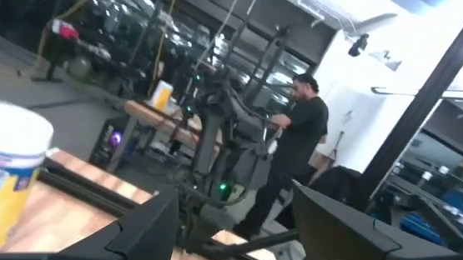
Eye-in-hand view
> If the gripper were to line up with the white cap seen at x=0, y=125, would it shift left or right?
left
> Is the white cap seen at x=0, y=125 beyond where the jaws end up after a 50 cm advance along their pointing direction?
no
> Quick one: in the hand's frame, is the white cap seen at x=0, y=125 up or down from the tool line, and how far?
3.1 cm down
